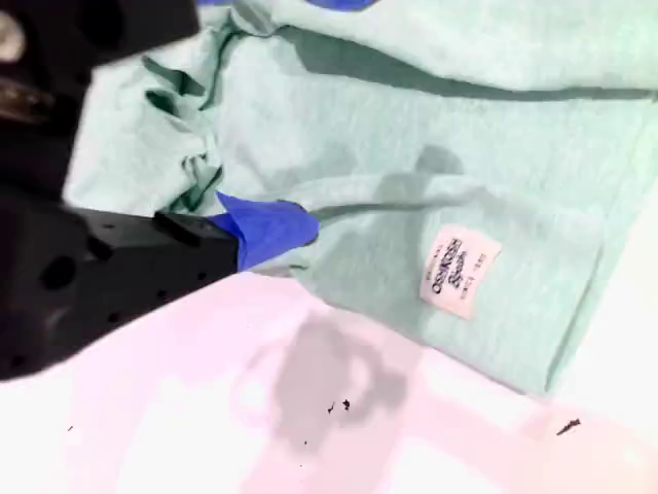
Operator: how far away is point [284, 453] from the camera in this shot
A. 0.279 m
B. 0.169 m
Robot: B
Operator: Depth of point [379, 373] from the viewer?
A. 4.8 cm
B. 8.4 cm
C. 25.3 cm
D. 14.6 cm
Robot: D
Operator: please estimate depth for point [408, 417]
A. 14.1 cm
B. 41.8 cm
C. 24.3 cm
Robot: A
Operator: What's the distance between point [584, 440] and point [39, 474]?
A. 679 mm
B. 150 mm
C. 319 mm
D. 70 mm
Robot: C
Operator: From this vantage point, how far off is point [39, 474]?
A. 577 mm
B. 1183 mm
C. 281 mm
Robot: C
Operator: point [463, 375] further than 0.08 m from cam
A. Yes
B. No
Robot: A
